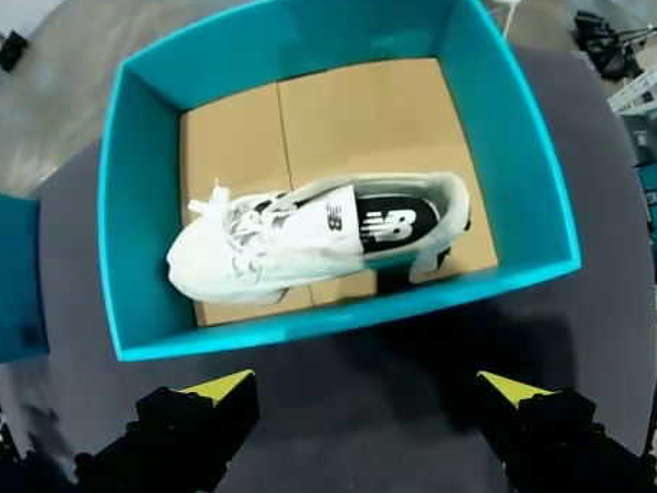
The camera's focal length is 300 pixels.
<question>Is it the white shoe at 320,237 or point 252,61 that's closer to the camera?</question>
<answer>The nearer one is the white shoe at 320,237.</answer>
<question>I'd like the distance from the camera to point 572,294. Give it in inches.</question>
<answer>Approximately 11.3 in.</answer>
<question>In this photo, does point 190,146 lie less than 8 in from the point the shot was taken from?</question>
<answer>No.</answer>
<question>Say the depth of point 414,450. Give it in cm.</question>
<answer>29.1 cm.</answer>
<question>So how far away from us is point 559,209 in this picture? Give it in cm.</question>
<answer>17.5 cm or so.</answer>
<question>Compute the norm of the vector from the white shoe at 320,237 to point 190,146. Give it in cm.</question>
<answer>Roughly 25.3 cm in a straight line.</answer>
